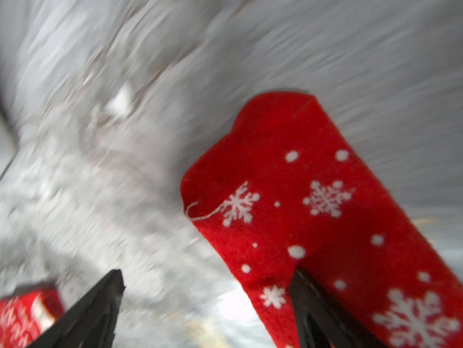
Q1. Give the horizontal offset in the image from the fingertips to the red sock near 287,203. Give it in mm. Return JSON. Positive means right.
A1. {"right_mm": 33}

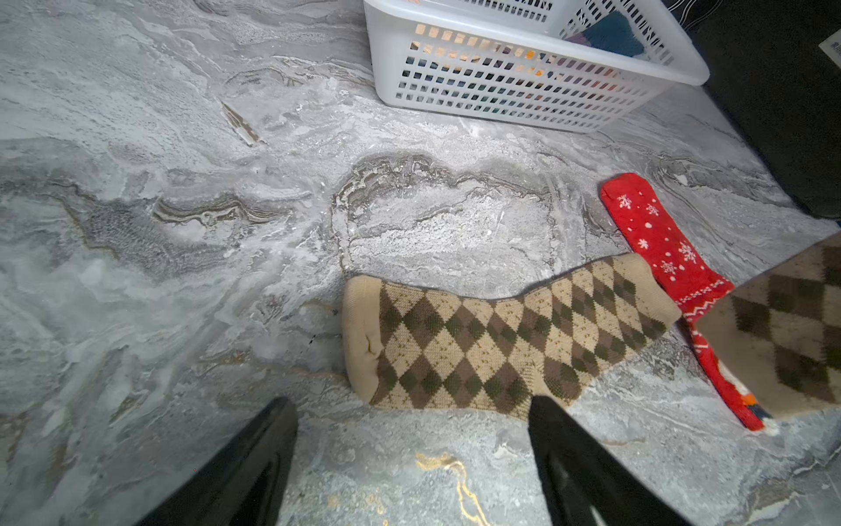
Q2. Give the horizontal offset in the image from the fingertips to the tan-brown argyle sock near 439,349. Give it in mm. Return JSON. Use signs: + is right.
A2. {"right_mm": 17}

